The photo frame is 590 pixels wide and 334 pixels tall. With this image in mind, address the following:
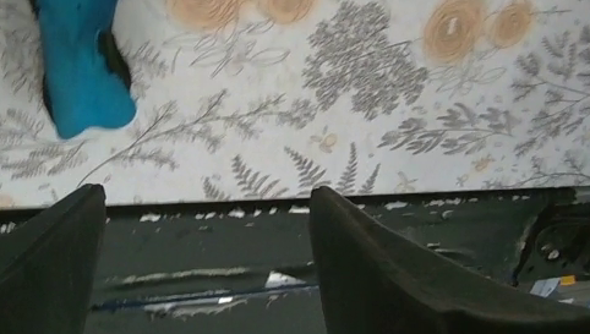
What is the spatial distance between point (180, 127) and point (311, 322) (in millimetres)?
190

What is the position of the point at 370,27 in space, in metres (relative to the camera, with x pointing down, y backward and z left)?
(-0.071, -0.273, -0.037)

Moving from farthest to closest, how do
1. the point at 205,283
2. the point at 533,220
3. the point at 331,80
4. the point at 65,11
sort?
the point at 533,220, the point at 205,283, the point at 331,80, the point at 65,11

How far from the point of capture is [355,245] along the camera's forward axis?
0.354ft

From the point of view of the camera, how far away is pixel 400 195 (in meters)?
0.354

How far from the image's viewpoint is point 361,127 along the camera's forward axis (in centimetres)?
30.7

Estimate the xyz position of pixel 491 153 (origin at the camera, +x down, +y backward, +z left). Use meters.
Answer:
(-0.010, -0.372, -0.128)

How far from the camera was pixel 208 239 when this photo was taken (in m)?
0.298

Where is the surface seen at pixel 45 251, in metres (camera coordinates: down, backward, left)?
(0.016, -0.094, 0.046)

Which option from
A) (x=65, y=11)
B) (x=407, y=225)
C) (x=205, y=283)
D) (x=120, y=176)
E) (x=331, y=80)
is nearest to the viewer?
(x=65, y=11)

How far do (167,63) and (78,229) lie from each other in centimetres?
13.1

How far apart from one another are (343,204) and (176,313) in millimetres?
220

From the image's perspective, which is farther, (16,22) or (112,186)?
(112,186)

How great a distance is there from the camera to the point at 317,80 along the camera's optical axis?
27.5cm

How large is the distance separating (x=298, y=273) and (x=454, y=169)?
123 millimetres

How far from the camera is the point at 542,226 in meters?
0.435

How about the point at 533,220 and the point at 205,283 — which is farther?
the point at 533,220

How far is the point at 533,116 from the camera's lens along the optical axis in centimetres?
37.0

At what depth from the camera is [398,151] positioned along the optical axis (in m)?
0.330

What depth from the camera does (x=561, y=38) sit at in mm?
342

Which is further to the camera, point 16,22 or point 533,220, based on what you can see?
point 533,220

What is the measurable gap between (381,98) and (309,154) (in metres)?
0.051

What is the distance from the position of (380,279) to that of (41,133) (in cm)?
18.4
